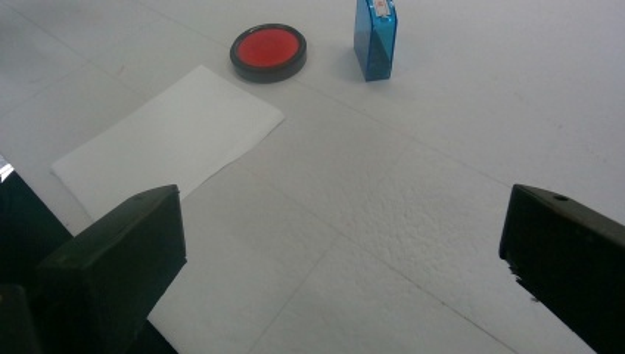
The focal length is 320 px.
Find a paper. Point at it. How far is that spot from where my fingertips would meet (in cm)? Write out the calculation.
Where the fingertips would meet: pixel (337, 195), depth ~ 11.2 cm
Paper: pixel (170, 145), depth ~ 25.1 cm
Forward = object depth - fingertip depth = 25.1 - 11.2 = 13.9 cm
Right of the fingertips ~ -12.0 cm
Down from the fingertips ~ -3.1 cm
Total distance = sqrt(forward**2 + right**2 + down**2) = sqrt(13.9**2 + (-12.0)**2 + (-3.1)**2) = 18.6 cm
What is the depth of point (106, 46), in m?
0.33
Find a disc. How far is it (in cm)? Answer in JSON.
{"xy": [269, 50], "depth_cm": 28.4}
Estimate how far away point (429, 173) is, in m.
0.22
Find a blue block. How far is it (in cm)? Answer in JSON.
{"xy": [375, 39], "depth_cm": 24.1}
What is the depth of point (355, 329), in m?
0.17
